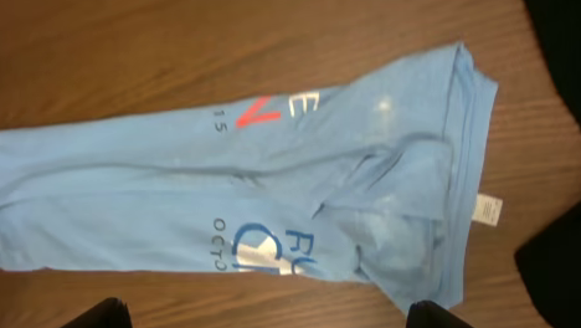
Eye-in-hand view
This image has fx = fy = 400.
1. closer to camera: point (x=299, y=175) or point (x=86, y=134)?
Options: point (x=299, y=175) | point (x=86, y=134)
point (x=299, y=175)
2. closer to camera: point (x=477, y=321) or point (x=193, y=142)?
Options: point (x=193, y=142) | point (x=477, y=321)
point (x=477, y=321)
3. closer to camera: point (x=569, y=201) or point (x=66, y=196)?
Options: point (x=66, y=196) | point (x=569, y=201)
point (x=569, y=201)
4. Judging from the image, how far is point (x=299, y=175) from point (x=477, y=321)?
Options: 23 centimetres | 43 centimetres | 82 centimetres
23 centimetres
